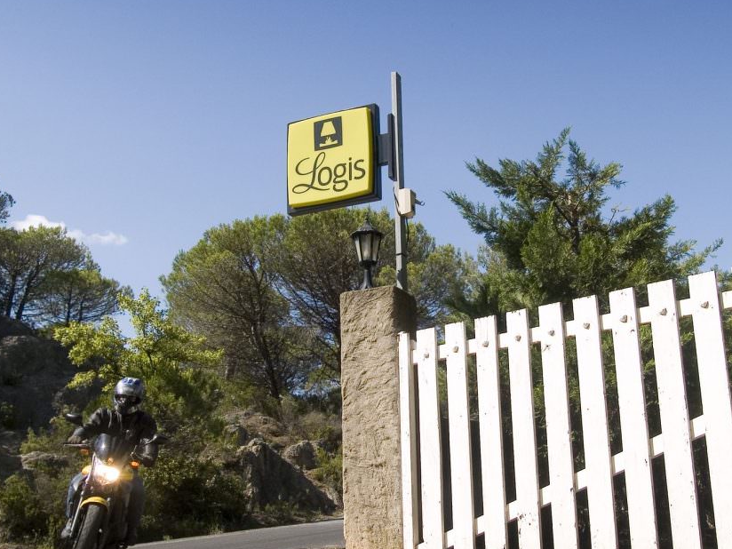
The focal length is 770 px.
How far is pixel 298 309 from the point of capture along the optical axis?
100ft

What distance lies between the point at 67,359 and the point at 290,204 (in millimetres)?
27723

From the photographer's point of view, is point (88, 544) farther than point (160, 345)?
No

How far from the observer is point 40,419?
1105 inches

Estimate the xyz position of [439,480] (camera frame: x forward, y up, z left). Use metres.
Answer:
(3.88, -1.04, -0.37)

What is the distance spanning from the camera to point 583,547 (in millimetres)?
4722

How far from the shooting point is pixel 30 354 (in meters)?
31.1

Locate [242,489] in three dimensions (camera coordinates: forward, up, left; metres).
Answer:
(16.72, -4.61, 2.62)

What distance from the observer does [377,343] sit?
4319 mm

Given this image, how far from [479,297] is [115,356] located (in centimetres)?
1884

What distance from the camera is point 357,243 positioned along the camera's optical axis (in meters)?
5.08

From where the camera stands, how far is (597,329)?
137 inches

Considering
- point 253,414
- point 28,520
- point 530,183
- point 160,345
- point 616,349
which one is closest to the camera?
point 616,349

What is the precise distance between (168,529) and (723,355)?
12.3 metres

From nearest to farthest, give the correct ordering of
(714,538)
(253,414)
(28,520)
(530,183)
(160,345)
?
(714,538) < (530,183) < (28,520) < (160,345) < (253,414)

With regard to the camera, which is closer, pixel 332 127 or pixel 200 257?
pixel 332 127

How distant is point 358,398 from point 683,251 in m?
3.41

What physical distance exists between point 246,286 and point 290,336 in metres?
2.64

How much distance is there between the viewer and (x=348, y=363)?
4.43 meters

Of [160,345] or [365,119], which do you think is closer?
[365,119]

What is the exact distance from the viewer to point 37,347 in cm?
3150

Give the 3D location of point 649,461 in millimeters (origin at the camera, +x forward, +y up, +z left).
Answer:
(3267, -814, -1234)

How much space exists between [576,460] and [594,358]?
180 cm
